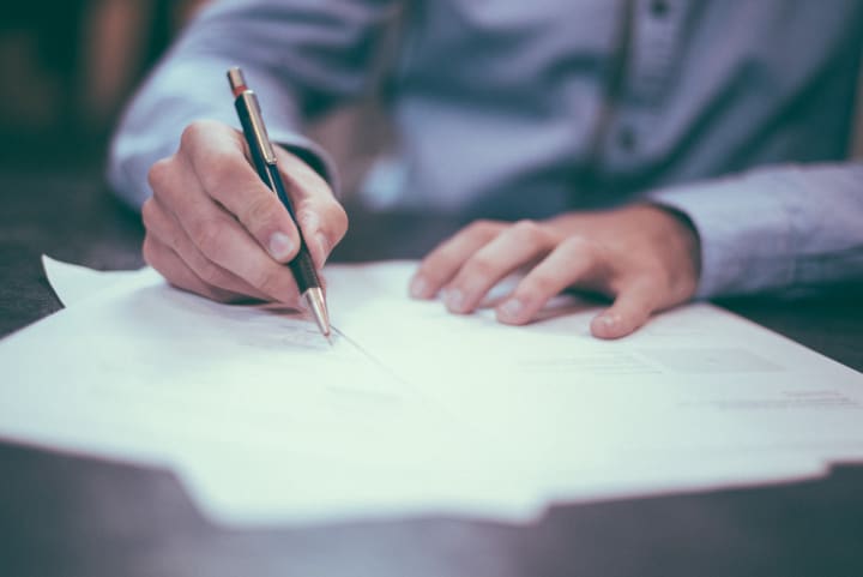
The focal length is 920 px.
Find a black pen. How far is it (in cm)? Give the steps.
Pixel: (278, 187)
Endpoints: (235, 67), (329, 336)
Apparent size = √((329 - 235)² + (336 - 67)²) = 285 px
Actual size ≈ 13.0 cm
Depth = focal length · actual size / apparent size = 920 · 13.0 / 285 = 42.0 cm
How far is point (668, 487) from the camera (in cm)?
29.9
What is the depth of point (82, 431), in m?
0.30
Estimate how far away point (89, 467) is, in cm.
28.6
